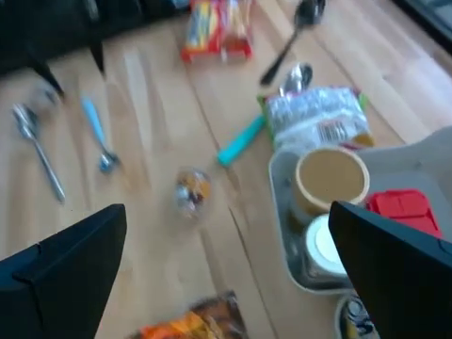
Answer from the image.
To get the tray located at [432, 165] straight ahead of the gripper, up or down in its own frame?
Down.
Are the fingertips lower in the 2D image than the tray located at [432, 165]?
Yes.
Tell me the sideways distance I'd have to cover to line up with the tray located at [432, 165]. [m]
Right by 0.236 metres.
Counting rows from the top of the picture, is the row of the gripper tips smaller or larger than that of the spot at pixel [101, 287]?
Smaller.
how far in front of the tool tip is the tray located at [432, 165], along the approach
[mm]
213 millimetres.
